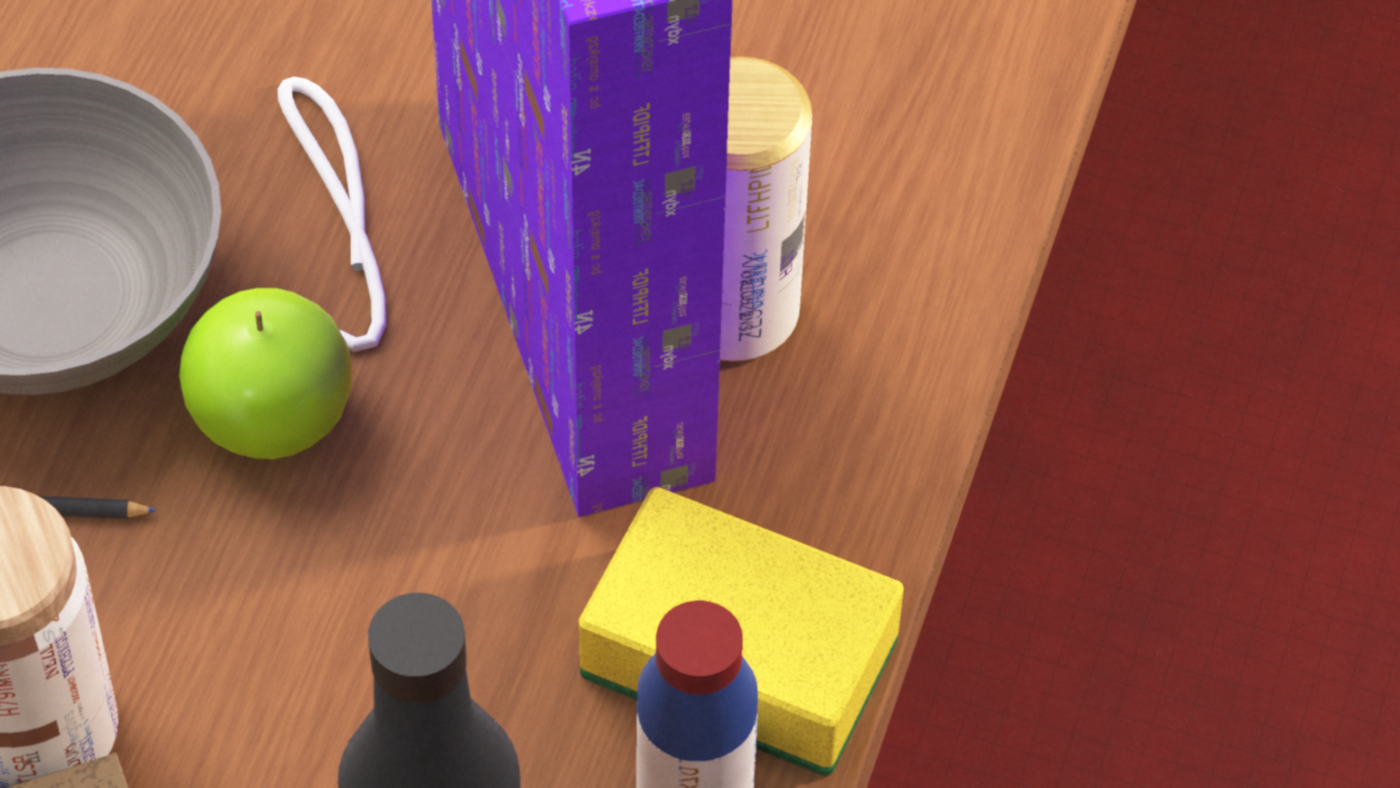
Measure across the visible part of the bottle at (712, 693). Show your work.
Real size ≈ 4.2 cm
Edge pixels: (637, 693), (757, 693)
Apparent size = 757 − 637 = 120 px
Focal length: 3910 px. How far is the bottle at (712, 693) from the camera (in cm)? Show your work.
Distance = focal length × real size ÷ apparent size = 3910 × 4.2 ÷ 120 = 136.8 cm
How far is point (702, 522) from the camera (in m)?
1.457
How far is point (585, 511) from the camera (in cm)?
150.3
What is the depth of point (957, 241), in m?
1.581
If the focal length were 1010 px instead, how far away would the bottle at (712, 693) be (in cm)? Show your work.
Distance = focal length × real size ÷ apparent size = 1010 × 4.2 ÷ 120 = 35.4 cm
